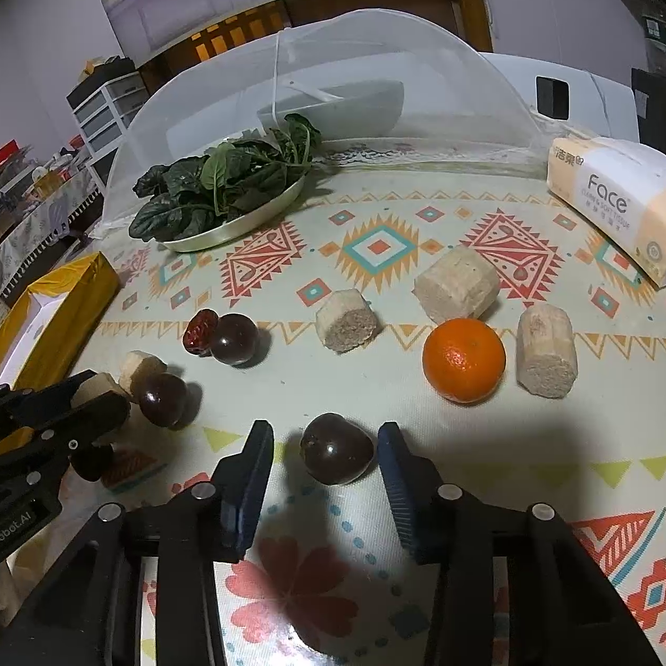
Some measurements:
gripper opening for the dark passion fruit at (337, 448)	3 cm.
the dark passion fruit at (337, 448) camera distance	11 cm.
